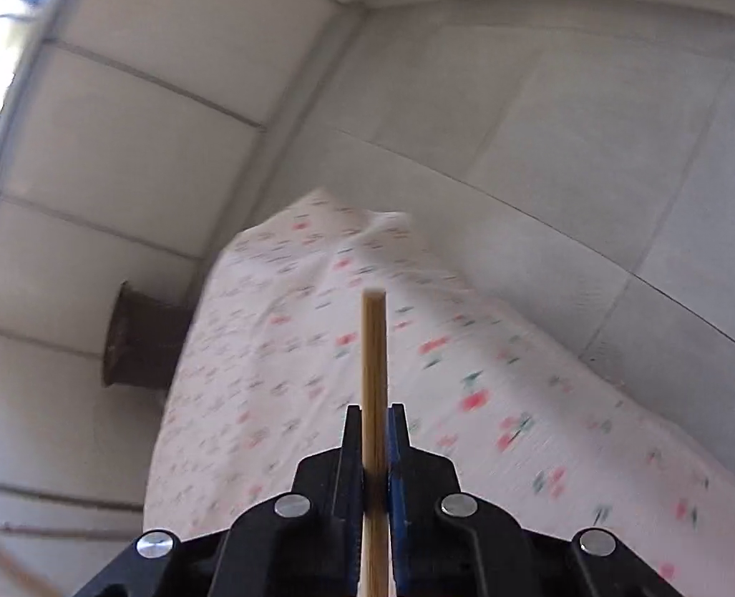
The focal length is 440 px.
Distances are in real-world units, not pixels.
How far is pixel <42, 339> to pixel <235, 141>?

roughly 79.7cm

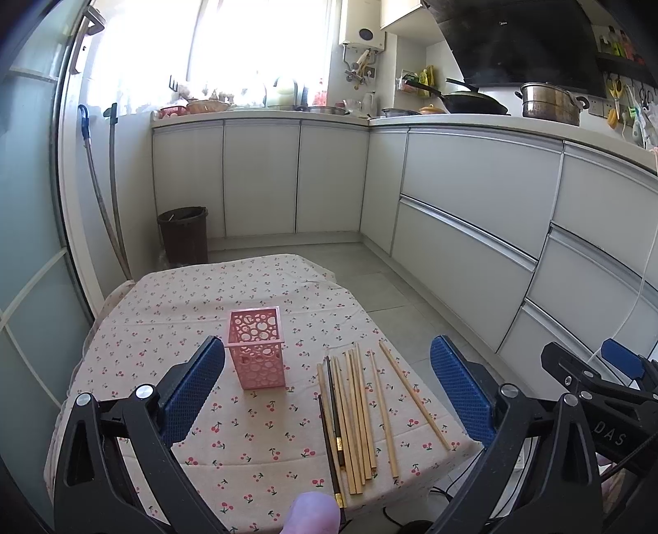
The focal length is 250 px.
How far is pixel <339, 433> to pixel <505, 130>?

roughly 82.4cm

